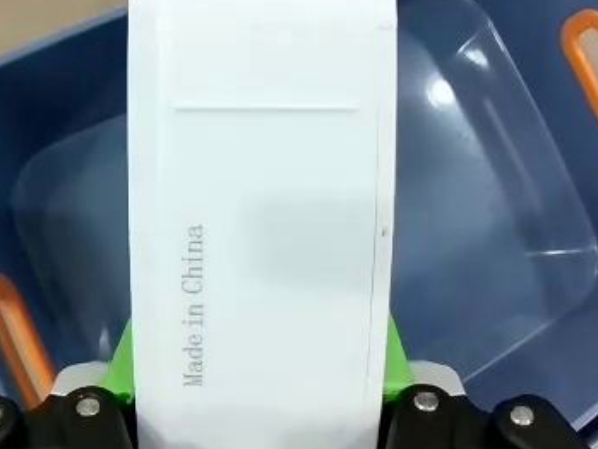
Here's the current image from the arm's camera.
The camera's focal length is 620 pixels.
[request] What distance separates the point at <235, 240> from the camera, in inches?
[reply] 4.1 inches
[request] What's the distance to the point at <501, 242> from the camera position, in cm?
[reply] 30.5 centimeters
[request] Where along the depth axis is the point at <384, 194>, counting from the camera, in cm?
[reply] 10.5 centimeters
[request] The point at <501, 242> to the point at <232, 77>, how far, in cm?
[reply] 23.8 centimeters
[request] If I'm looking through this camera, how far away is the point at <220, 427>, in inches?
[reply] 4.3 inches
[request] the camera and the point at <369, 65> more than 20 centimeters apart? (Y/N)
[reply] N
